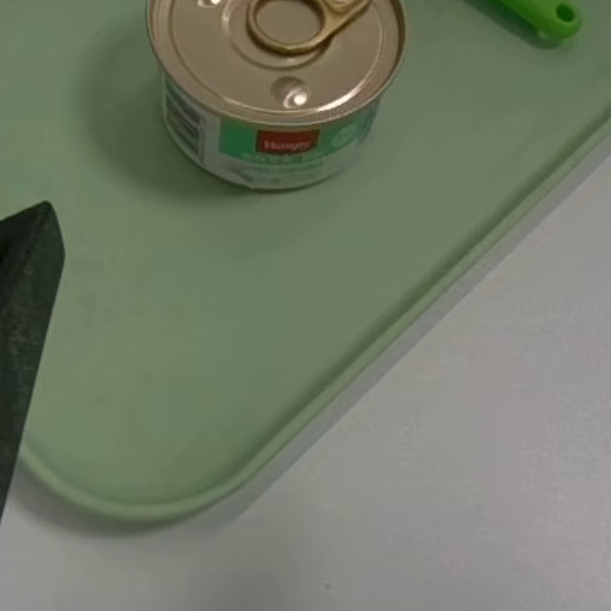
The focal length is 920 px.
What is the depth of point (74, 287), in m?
0.23
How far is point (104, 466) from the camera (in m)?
0.21
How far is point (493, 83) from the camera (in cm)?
27.8
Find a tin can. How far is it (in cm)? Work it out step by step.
Location: (277, 22)
Endpoints: (155, 55), (401, 55)
Apparent size = 401 − 155 = 246 px
Actual size ≈ 6.2 cm
Depth = focal length × actual size ÷ apparent size = 920 × 6.2 ÷ 246 = 23.2 cm
